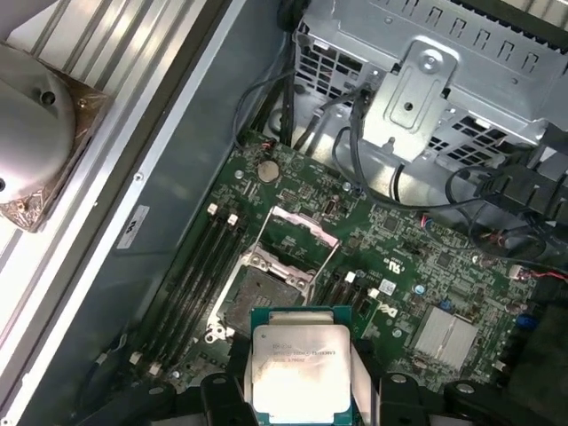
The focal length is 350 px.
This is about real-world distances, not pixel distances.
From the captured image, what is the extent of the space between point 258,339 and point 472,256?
0.249m

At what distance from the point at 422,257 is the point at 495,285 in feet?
0.235

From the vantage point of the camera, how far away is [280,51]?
1.089 feet

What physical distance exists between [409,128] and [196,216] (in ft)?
0.649

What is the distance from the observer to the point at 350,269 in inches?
12.70

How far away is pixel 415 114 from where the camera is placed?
0.248 metres

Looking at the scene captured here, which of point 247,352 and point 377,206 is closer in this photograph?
point 247,352

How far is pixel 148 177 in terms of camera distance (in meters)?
0.181

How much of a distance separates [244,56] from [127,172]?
0.411 ft

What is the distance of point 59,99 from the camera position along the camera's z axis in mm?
333

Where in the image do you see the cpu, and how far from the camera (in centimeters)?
[301,367], 15.3 centimeters

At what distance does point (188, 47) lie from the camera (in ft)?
0.603

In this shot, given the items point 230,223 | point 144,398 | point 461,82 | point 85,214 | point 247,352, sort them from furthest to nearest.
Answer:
1. point 85,214
2. point 230,223
3. point 461,82
4. point 247,352
5. point 144,398

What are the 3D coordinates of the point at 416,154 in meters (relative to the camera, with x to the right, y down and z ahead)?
(0.095, -0.044, 0.247)

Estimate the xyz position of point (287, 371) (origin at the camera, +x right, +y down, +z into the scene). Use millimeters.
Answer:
(3, 67, 153)

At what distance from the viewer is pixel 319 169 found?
1.082 ft

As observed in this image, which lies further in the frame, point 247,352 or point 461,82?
point 461,82

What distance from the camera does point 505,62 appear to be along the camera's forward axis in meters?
0.250
